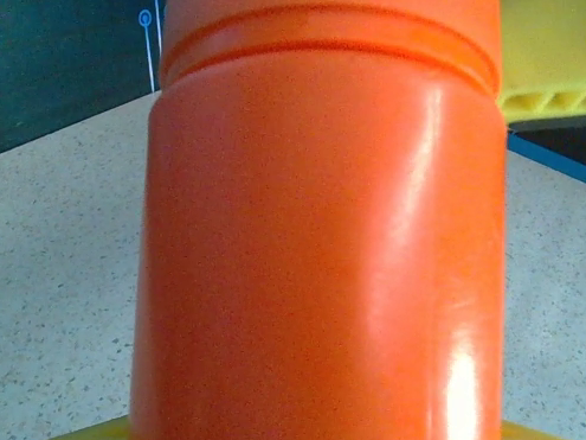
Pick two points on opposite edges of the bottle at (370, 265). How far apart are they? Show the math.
True size ≈ 4.5 cm
Edge pixels: (142, 264), (503, 267)
Apparent size = √((503 - 142)² + (267 - 264)²) = 361 px
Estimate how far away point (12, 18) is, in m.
0.403
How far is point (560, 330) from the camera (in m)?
0.380
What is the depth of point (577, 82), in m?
0.120
